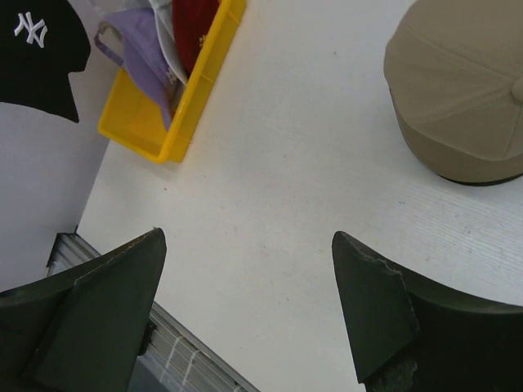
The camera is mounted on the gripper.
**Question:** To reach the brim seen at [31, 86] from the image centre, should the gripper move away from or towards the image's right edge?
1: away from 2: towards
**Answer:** 1: away from

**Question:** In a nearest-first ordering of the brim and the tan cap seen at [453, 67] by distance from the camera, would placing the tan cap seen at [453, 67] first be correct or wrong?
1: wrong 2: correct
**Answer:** 2: correct

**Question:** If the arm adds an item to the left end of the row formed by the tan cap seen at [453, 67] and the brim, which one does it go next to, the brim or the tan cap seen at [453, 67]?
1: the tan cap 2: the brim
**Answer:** 2: the brim

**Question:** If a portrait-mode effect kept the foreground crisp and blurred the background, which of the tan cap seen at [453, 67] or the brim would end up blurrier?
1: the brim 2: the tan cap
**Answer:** 1: the brim

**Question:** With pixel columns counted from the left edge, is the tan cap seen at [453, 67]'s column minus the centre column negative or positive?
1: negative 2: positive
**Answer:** 2: positive

